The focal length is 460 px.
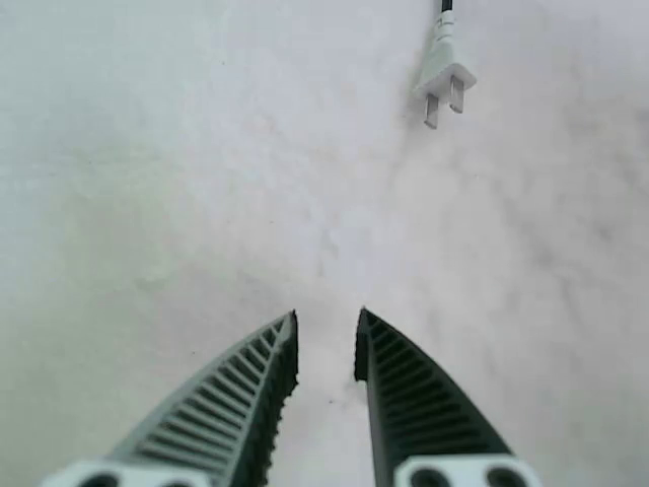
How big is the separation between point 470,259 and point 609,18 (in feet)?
0.38

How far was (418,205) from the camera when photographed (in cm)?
18.3

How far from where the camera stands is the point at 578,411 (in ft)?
0.54

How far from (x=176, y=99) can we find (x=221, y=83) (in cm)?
2.2

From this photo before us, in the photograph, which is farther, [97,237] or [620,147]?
[97,237]

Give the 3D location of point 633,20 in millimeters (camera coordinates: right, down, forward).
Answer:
(124, -90, 184)

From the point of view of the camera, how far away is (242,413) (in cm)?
9.2

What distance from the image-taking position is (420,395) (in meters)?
0.10

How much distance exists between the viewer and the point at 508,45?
18.9 centimetres

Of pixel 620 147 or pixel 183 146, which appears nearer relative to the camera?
pixel 620 147

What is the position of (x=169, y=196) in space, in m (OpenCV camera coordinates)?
(-0.067, -0.021, 0.199)

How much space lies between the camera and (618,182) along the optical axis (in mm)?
174

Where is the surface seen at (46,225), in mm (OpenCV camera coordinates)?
(-124, -8, 205)

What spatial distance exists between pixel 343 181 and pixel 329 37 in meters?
0.07

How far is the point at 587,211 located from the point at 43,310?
22.6cm

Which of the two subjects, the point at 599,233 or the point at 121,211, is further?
the point at 121,211

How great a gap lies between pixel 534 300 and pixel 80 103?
214 millimetres

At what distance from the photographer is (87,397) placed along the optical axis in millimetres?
189

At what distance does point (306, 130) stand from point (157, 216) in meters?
0.07

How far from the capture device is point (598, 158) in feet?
0.58

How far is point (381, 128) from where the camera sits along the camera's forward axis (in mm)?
191
